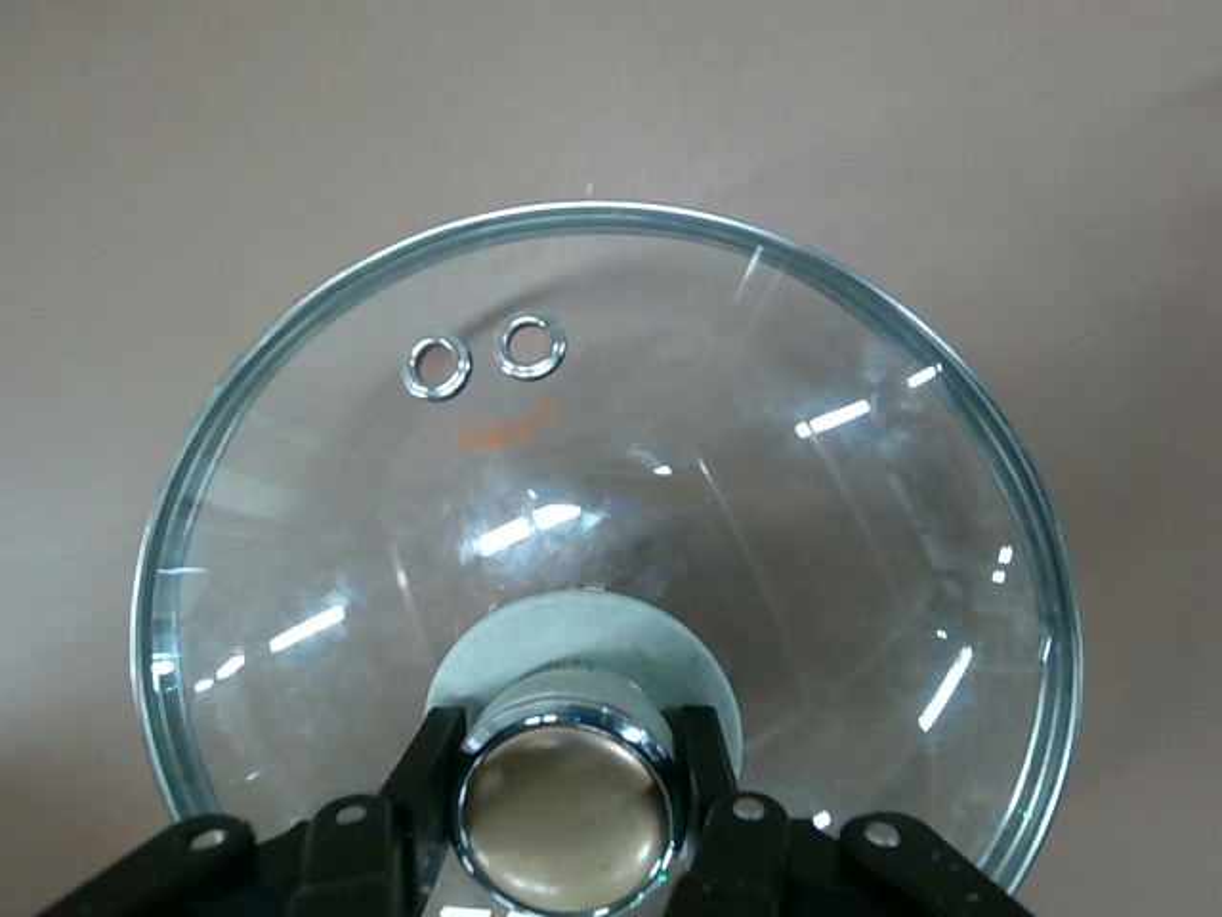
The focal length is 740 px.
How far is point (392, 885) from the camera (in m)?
0.09
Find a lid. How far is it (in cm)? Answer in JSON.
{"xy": [655, 405], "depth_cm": 21.7}
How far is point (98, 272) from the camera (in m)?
0.26
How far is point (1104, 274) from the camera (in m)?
0.23
